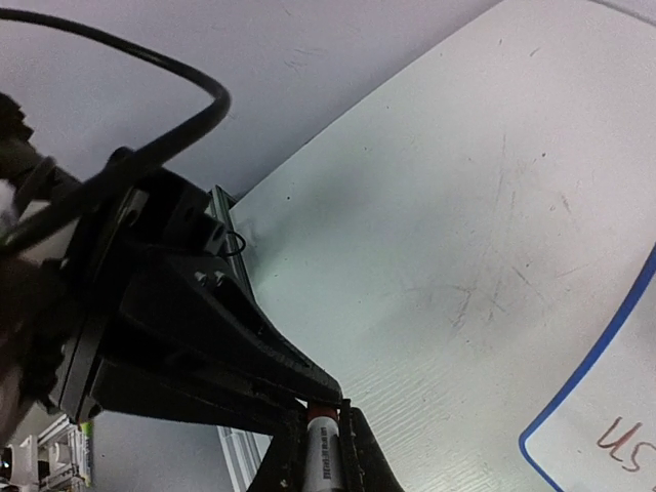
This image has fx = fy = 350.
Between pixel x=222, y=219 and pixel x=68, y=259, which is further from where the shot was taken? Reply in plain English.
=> Pixel x=222, y=219 is further away.
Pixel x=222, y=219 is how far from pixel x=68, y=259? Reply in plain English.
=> About 45.7 centimeters.
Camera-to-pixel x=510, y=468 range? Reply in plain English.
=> Its depth is about 21.3 centimeters.
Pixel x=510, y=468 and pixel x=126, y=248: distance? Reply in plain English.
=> Just about 29.7 centimeters.
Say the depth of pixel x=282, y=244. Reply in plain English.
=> About 47.1 centimeters from the camera.
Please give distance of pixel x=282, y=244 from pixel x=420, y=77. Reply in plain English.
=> Best guess: 32.1 centimeters.
